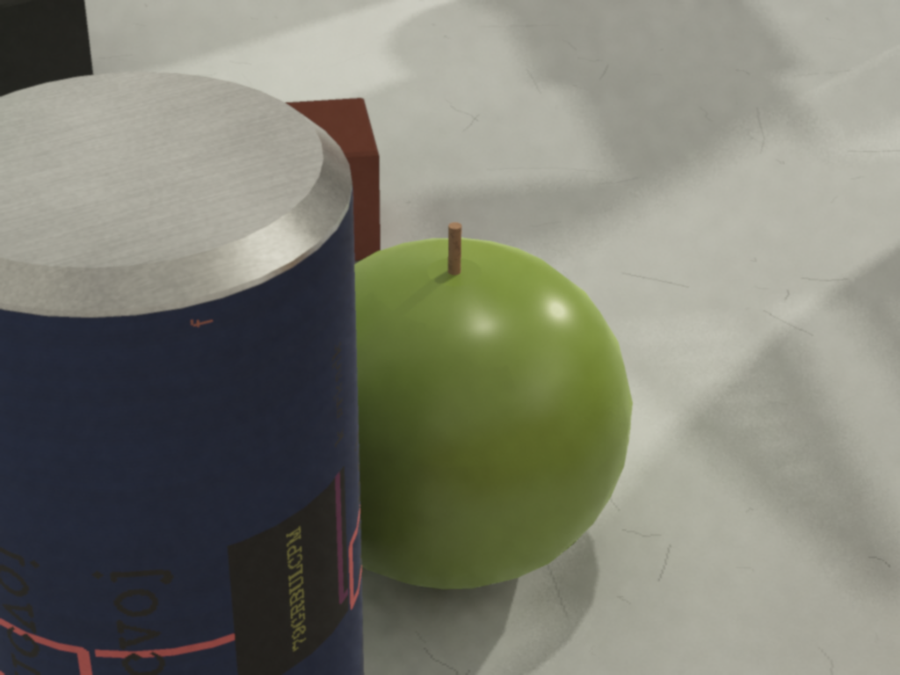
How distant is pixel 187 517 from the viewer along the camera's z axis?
23.8 cm

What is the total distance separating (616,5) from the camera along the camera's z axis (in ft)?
1.949

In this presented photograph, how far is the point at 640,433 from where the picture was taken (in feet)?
1.281

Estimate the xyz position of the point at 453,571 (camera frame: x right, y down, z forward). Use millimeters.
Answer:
(1, 44, 321)

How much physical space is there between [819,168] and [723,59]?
0.077 metres

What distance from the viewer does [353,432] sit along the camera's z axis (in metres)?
0.263

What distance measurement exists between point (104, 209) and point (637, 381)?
0.202m

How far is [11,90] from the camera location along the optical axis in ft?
1.651

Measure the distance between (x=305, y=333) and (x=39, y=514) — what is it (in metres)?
0.045

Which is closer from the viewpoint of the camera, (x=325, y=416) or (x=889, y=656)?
(x=325, y=416)

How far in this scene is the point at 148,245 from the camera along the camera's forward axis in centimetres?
22.2

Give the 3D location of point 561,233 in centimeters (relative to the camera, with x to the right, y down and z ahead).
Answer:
(3.0, -2.9, 46.5)

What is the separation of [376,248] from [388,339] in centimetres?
14.0

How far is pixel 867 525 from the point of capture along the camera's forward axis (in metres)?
0.365

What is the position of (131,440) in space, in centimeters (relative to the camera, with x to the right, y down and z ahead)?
(-4.3, 1.4, 22.9)

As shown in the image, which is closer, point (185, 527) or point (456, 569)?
point (185, 527)

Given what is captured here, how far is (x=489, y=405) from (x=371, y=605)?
0.060m

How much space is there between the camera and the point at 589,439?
1.039 ft

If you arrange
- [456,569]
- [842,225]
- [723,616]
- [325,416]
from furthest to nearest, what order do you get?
1. [842,225]
2. [723,616]
3. [456,569]
4. [325,416]

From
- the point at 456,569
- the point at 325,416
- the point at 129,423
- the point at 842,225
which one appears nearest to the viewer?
the point at 129,423

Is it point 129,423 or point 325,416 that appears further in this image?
point 325,416

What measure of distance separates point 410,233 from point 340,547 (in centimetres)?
20.7

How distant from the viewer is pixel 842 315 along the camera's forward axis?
0.433 metres
